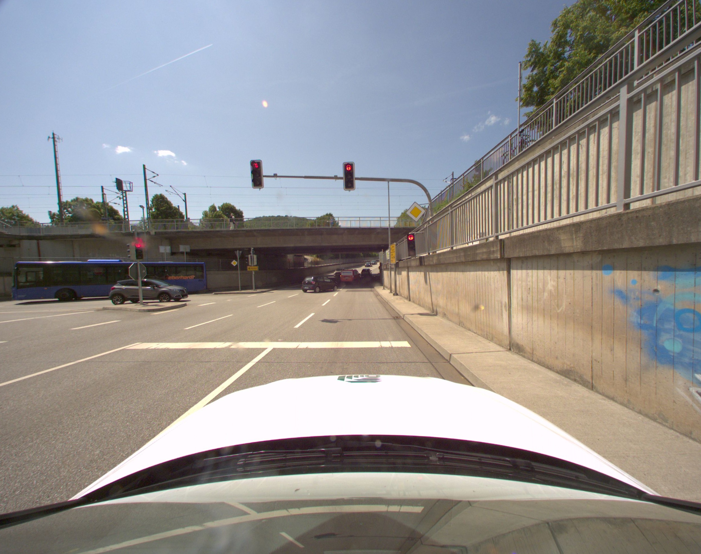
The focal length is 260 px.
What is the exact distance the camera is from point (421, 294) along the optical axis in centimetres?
1098

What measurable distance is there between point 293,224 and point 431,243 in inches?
823

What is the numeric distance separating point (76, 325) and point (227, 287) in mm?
22318

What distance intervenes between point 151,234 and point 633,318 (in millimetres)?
33254

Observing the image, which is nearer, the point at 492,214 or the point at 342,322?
the point at 492,214

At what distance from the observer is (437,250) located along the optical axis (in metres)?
9.48

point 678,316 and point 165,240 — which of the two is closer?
point 678,316

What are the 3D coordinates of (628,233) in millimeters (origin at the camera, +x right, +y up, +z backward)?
(2526, 381, -2424)

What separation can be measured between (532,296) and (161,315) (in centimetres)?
1290

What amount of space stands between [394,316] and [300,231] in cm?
2120

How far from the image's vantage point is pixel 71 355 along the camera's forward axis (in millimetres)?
5131

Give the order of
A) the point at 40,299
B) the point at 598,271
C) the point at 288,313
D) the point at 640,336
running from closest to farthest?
the point at 640,336
the point at 598,271
the point at 288,313
the point at 40,299

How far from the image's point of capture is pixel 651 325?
7.73 ft

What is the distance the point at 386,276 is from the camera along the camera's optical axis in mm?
25138

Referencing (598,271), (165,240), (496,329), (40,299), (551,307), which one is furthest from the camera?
(165,240)

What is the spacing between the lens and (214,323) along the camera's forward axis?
855 centimetres

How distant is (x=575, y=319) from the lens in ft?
10.5

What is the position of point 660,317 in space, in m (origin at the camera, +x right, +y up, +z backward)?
(2.67, -0.36, -2.30)

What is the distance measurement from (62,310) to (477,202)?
20.6 metres

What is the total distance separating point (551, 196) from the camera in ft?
11.8

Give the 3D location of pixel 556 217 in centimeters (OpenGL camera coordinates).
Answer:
(267, 76, -348)

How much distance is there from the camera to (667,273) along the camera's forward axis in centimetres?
222

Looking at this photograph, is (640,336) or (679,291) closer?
(679,291)
